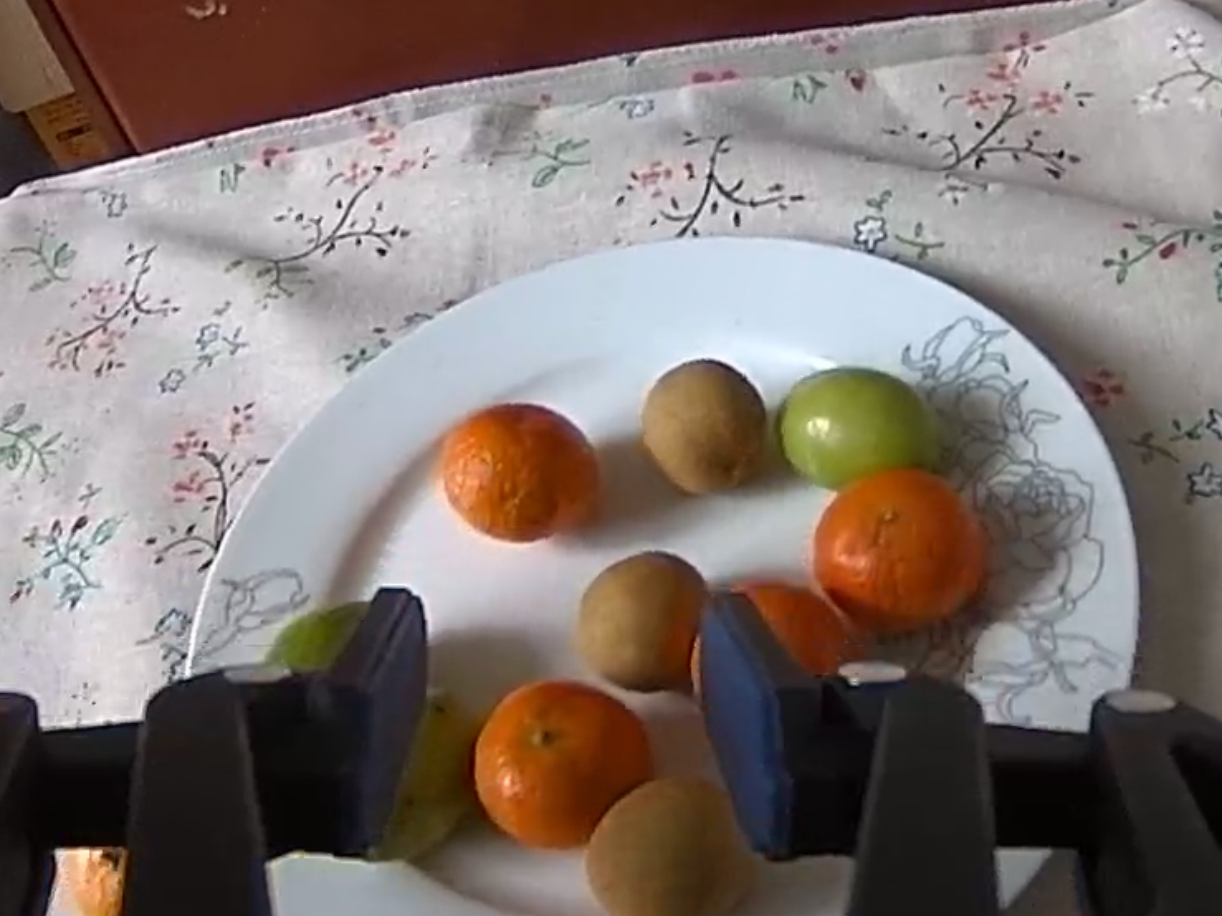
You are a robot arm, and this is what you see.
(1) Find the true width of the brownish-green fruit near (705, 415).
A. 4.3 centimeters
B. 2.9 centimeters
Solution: B
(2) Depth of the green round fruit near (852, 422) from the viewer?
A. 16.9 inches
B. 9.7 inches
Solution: B
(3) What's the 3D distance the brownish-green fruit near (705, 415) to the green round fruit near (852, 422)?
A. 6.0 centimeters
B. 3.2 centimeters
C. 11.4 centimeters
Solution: B
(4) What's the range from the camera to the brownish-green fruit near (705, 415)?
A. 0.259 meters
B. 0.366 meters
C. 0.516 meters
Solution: A
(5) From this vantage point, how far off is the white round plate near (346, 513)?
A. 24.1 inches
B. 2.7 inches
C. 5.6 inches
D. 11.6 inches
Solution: D
